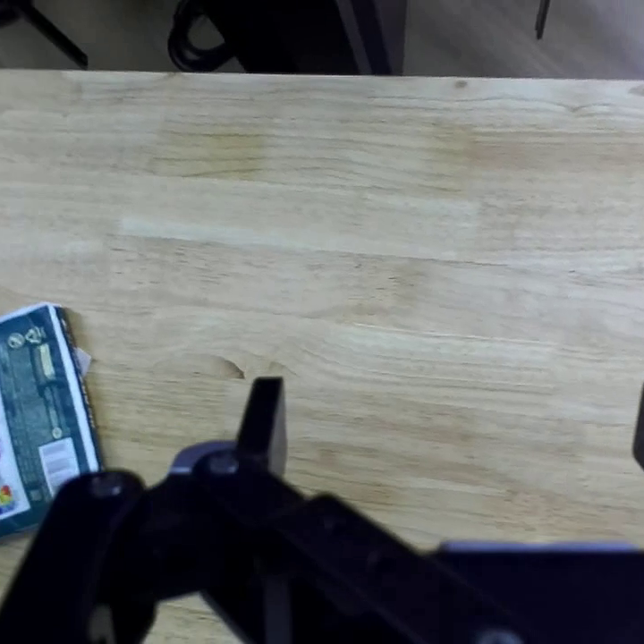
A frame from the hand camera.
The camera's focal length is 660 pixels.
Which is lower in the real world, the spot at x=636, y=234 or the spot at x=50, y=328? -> spot at x=636, y=234
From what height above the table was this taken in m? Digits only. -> 0.464
